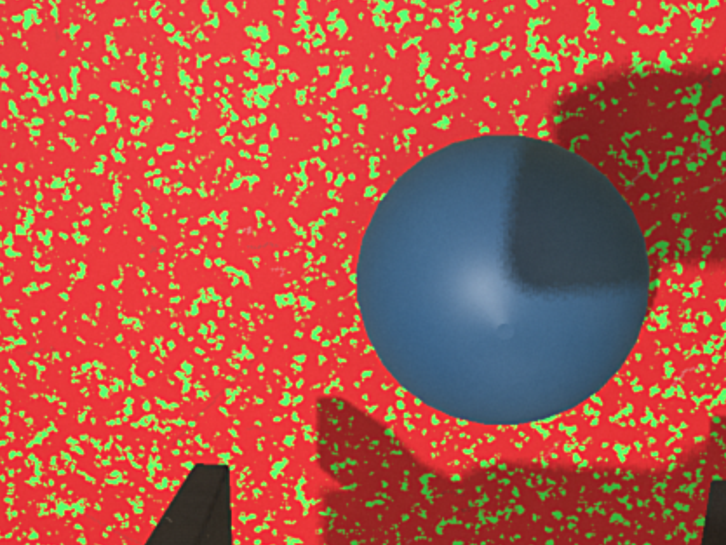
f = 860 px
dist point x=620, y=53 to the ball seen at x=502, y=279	4.9 cm
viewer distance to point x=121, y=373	15.2 cm
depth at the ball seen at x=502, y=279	9.9 cm
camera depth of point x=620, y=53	12.7 cm
